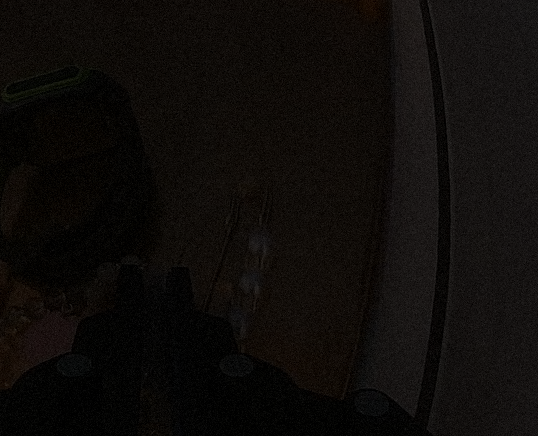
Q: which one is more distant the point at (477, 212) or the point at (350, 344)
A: point at (477, 212)
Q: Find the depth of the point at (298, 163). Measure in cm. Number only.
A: 16.0
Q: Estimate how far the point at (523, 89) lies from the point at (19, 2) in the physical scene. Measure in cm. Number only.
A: 29.2
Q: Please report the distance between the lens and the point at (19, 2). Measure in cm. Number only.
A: 21.6
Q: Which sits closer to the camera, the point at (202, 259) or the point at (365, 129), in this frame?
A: point at (202, 259)
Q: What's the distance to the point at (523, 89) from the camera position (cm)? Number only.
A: 18.4
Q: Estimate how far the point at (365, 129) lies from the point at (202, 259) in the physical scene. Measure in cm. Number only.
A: 8.1
